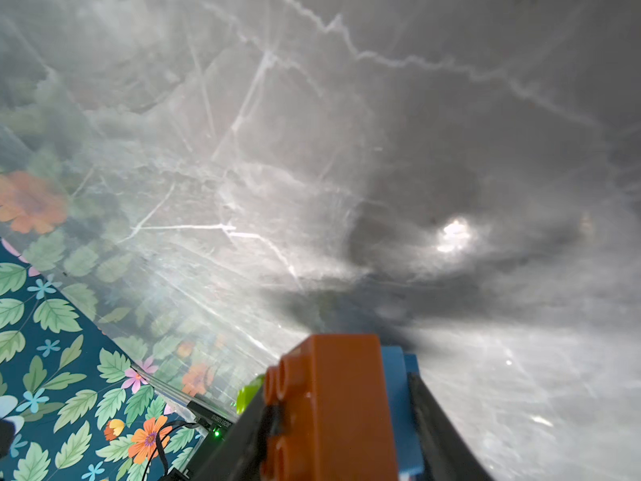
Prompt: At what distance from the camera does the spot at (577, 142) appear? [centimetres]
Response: about 5.0 cm

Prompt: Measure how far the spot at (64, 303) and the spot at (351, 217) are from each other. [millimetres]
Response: about 680 mm

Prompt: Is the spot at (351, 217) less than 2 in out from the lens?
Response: no

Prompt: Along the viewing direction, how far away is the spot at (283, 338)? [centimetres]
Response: about 16.8 cm

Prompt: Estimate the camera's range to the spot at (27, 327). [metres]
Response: about 0.510 m

